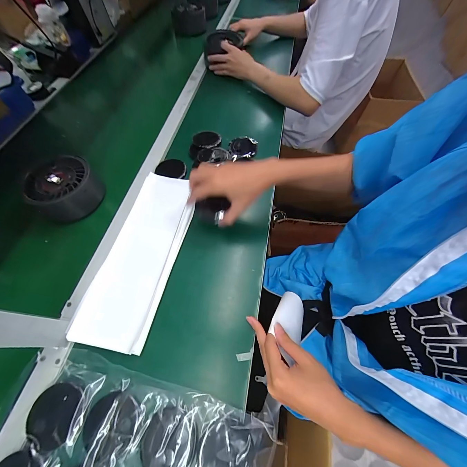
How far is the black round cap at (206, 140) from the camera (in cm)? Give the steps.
Edges: (192, 140), (221, 139)
Real size ≈ 8.0 cm
Apparent size = √((221 − 192)² + (140 − 139)²) = 29 px
Focal length ≈ 210 px
Distance from the camera = focal length × real size ÷ apparent size = 210 × 8.0 ÷ 29 = 57.9 cm
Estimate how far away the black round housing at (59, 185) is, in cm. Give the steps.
Edges: (23, 189), (105, 189)
Real size ≈ 18.6 cm
Apparent size = 105 − 23 = 82 px
Distance from the camera = focal length × real size ÷ apparent size = 210 × 18.6 ÷ 82 = 47.6 cm
